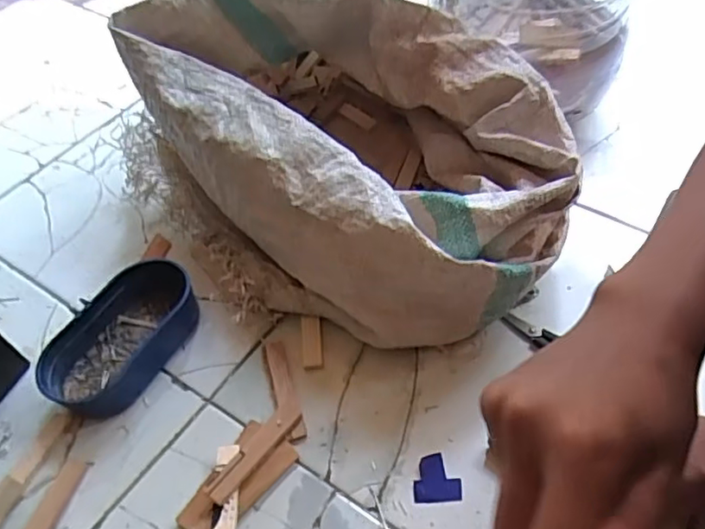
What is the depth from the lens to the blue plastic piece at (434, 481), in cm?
50.9
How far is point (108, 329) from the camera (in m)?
0.548
